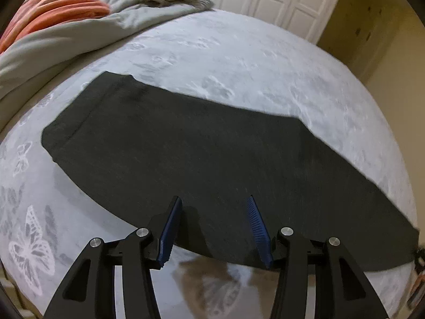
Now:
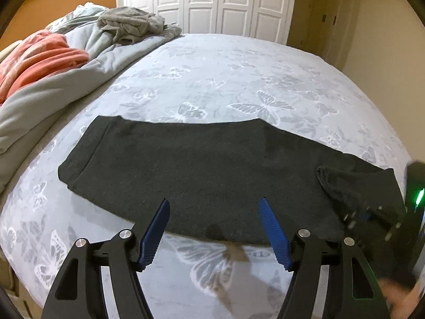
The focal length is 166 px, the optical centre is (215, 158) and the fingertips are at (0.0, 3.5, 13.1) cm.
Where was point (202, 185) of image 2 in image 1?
[222, 187]
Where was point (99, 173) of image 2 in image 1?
[89, 146]
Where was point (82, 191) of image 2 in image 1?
[65, 166]
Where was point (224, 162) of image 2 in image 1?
[252, 161]
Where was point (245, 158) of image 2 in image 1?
[274, 163]
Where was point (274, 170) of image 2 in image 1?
[302, 184]
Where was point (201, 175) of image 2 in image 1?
[222, 174]
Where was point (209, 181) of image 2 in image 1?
[230, 184]
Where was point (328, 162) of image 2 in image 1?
[351, 185]
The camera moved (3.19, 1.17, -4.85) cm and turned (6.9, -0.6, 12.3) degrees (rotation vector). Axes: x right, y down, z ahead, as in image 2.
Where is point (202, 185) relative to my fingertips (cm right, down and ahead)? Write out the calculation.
In image 1: (222, 187)
Lens distortion: small
Corrected for the turn = (222, 187) rotated by (-6.9, 0.6, -12.3) degrees = (232, 206)
Parallax in x = 232 - 202 = 30 px
Pixels from centre = 232 - 215 = 17 px
Depth = (focal length × move right - pixels from centre × move ahead) / parallax = (166 × 3.19 - 17 × (-4.85)) / 30 = (529.54 - (-82.45)) / 30 = 611.99 / 30 = 20.4 cm
Right of the camera = (x - centre x) × depth / focal length = (202 - 215) × 20.4 / 166 = -1.6 cm
Down from the camera = (y - centre y) × depth / focal length = (185 - 158) × 20.4 / 166 = 3.3 cm
Offset = (right, down, depth) - fingertips = (-1.6, 3.3, 20.4) - (0.0, 3.5, 13.1) = (-1.6, -0.2, 7.3) cm
Between the fingers? no
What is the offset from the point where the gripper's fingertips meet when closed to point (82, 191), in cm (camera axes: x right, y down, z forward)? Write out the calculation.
In image 1: (65, 166)
Lens distortion: noticeable, but triangulation still works here
Corrected for the turn = (65, 166) rotated by (-6.9, 0.6, -12.3) degrees = (72, 218)
Parallax in y = 218 - 191 = 27 px
Pixels from centre = 218 - 158 = 60 px
Depth = (focal length × move down - pixels from centre × move ahead) / parallax = (166 × 1.17 - 60 × (-4.85)) / 27 = (194.22 - (-291)) / 27 = 485.22 / 27 = 18.0 cm
Right of the camera ≈ -19.3 cm
Down from the camera ≈ 4.8 cm
Offset = (right, down, depth) - fingertips = (-19.3, 4.8, 18.0) - (0.0, 3.5, 13.1) = (-19.3, 1.3, 4.9) cm
Between the fingers? no
